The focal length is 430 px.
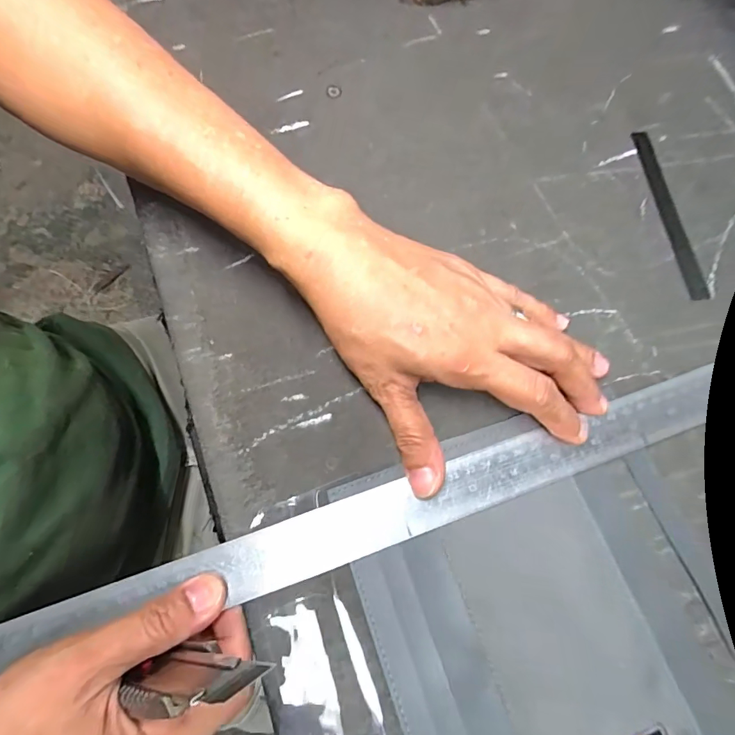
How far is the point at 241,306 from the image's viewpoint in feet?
0.87

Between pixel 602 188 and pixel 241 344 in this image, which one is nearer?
pixel 241 344

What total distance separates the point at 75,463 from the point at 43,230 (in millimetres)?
1382

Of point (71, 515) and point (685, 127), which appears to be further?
point (685, 127)

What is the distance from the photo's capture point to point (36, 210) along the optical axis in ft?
4.33

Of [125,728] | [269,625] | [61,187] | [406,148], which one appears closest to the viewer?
[125,728]

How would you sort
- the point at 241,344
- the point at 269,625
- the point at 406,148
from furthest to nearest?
the point at 406,148
the point at 241,344
the point at 269,625

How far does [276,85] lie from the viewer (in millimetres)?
323

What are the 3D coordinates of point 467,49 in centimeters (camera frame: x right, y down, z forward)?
(8.1, -25.8, 34.6)

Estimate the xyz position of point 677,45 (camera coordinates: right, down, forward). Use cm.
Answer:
(25.7, -26.7, 35.3)

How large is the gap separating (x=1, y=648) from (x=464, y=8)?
0.54m

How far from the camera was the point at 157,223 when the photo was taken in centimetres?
27.9

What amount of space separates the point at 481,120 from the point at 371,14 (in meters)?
0.14

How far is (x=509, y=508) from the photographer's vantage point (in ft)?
0.75

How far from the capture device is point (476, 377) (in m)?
0.21

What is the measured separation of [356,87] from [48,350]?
0.978 feet

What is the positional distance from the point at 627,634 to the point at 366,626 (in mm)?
127

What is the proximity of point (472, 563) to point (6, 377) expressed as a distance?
0.29 m

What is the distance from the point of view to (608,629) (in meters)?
0.21

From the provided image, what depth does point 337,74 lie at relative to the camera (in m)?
0.33

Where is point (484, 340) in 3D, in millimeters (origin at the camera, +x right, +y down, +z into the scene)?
(58, -13, 212)

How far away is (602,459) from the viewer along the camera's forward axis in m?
0.24
